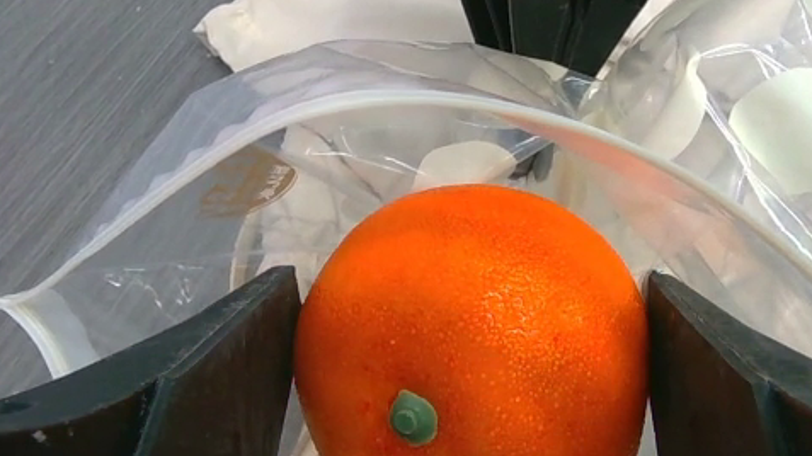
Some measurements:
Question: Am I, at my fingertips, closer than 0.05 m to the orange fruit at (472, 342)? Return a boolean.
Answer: true

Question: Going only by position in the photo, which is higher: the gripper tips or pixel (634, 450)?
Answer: the gripper tips

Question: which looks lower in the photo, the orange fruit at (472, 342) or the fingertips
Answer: the orange fruit at (472, 342)

